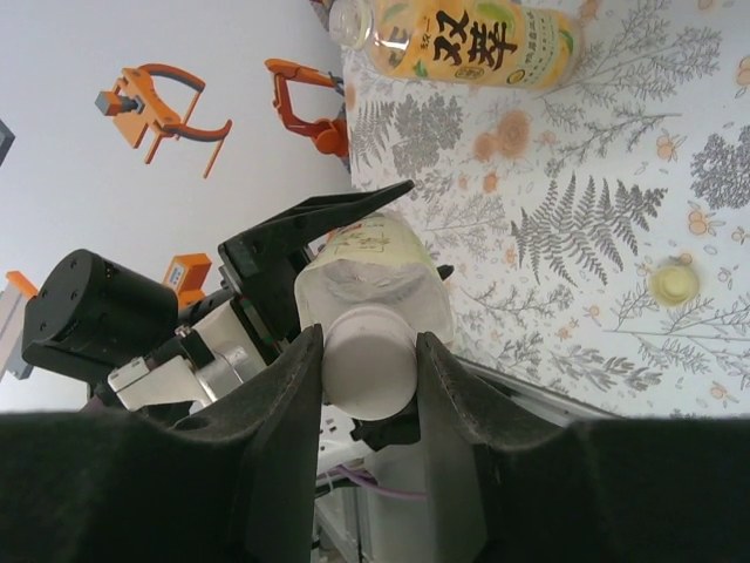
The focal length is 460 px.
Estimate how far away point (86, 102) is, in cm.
64.1
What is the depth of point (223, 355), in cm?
20.3
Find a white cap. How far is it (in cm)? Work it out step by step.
Location: (370, 343)
Edges: (369, 305), (369, 420)
Span in pixels = 420 - 305 = 115 px
Physical span: about 3.6 cm
Depth = focal length * physical span / span in pixels = 460 * 3.6 / 115 = 14.4 cm
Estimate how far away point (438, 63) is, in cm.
32.1
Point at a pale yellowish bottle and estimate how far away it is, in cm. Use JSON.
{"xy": [466, 41], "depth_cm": 31.9}
